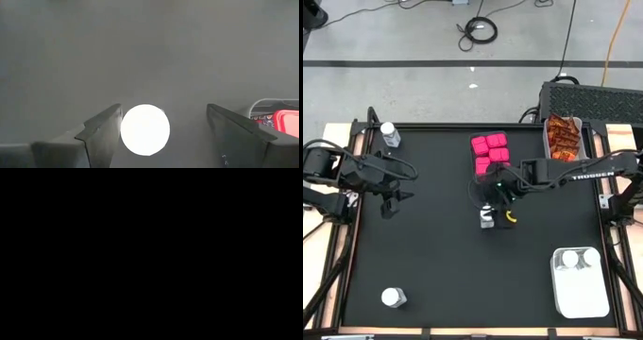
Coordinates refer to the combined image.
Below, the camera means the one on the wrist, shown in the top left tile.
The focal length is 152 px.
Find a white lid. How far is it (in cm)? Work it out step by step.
Location: (145, 129)
Opposite edges: (145, 104), (145, 155)
Apparent span = 155 - 104 = 51 px
Real span ≈ 4.3 cm
Depth = focal length * real span / apparent span = 152 * 4.3 / 51 = 12.8 cm
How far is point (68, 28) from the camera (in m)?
0.288
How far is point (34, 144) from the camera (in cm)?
3.5
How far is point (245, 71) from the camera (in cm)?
26.7
